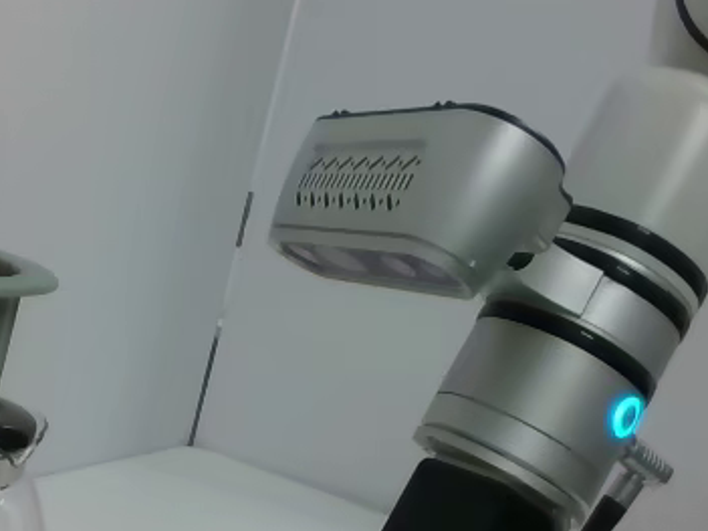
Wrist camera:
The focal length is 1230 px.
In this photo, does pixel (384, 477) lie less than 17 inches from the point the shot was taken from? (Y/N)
N
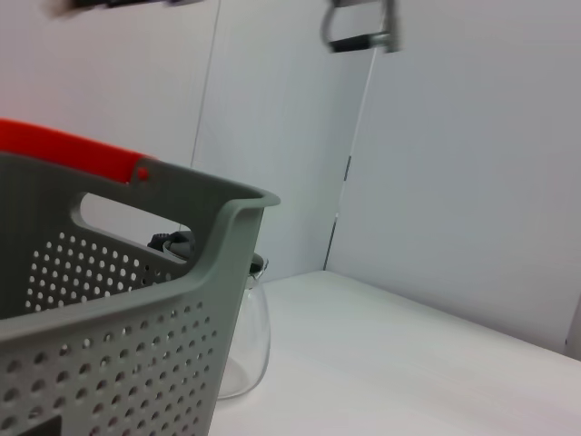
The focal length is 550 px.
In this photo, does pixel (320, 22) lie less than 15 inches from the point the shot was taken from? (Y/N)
N
